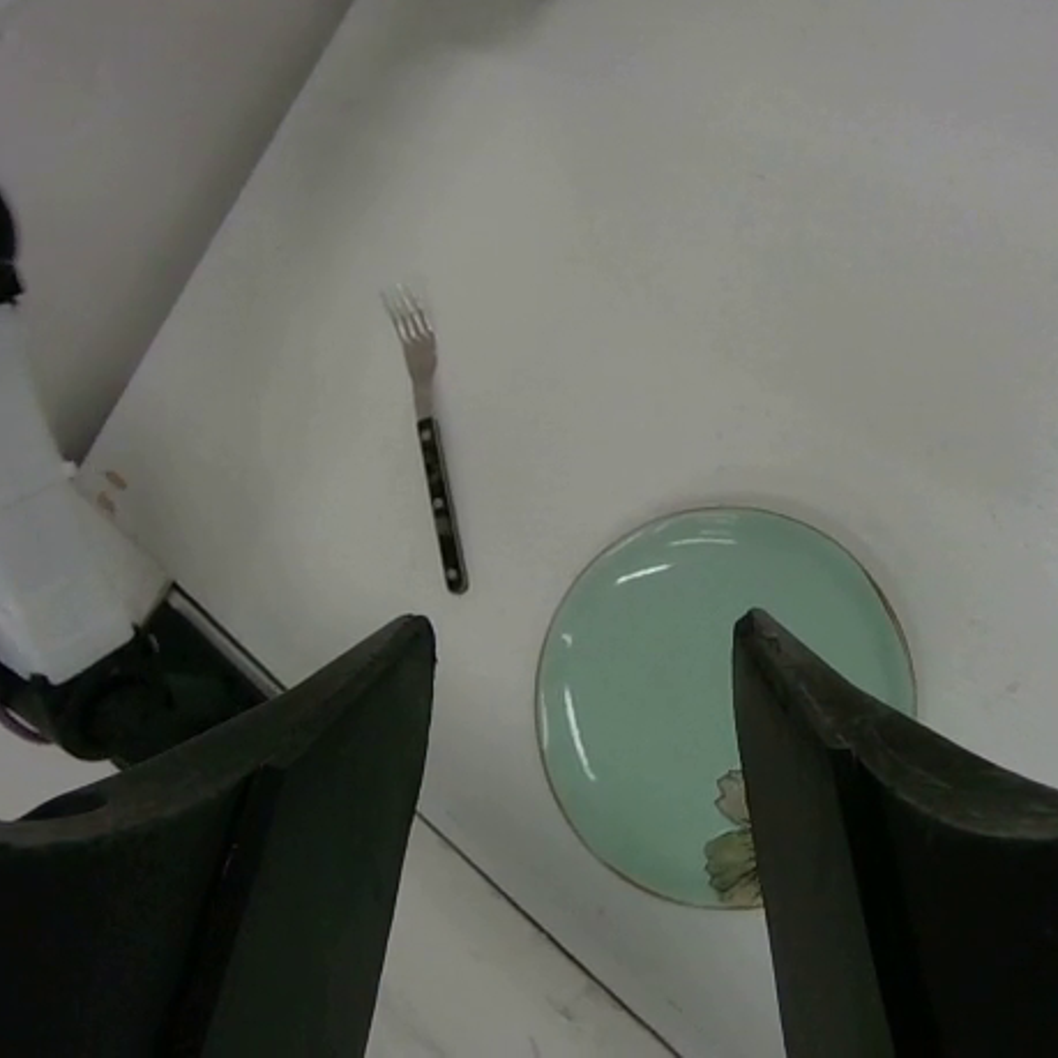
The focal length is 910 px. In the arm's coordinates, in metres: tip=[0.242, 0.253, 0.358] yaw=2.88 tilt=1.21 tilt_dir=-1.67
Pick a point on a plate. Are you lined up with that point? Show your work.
Plate: pixel (637, 734)
Spot straight below the gripper: (883, 737)
Offset right in the picture ≈ -0.125 m
Offset up in the picture ≈ 0.006 m
Picture right, in the arm's axes = (cos(yaw), sin(yaw)) = (cos(2.88), sin(2.88)) = (-0.966, 0.259)
Picture up, in the arm's axes = (-sin(yaw), cos(yaw)) = (-0.259, -0.966)
Move = offset right × picture right + offset up × picture up = -0.125 × (-0.966, 0.259) + 0.006 × (-0.259, -0.966) = (0.119, -0.038) m
Target = tip + move = (0.242, 0.253) + (0.119, -0.038) = (0.361, 0.215) m
Length of the move = √(0.119² + (-0.038)²) = 0.125 m
Lined up (within 0.02 m)? 0.125 ≥ 0.02, so no
